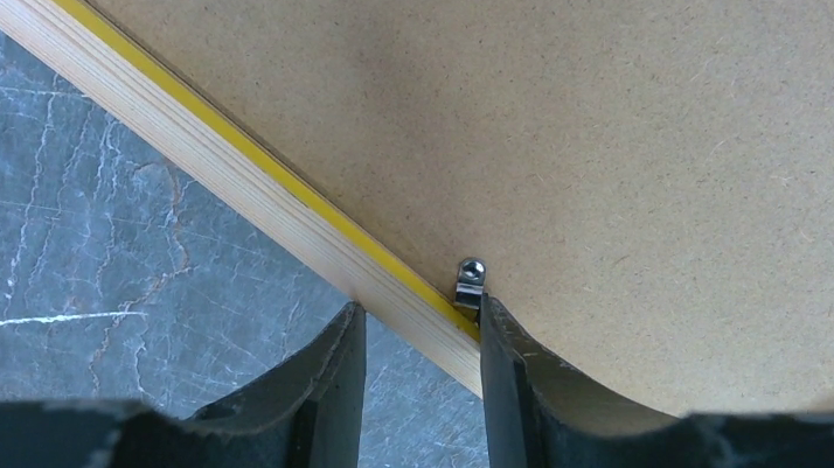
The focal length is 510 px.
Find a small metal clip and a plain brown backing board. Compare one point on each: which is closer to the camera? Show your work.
Small metal clip: at (468, 290), depth ≈ 15.4 cm
Plain brown backing board: at (631, 130), depth ≈ 13.1 cm
Depths: 13.1 < 15.4
Answer: plain brown backing board
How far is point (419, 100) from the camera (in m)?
0.13
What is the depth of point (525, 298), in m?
0.16
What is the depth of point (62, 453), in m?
0.03
